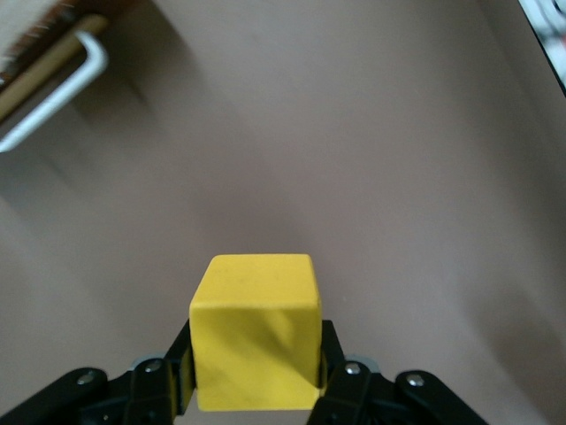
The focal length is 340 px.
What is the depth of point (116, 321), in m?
0.551
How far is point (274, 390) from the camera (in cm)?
13.5
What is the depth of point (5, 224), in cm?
51.7
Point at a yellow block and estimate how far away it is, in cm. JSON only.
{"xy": [254, 312], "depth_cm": 12.8}
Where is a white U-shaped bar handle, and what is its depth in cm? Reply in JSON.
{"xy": [95, 64], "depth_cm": 34.6}
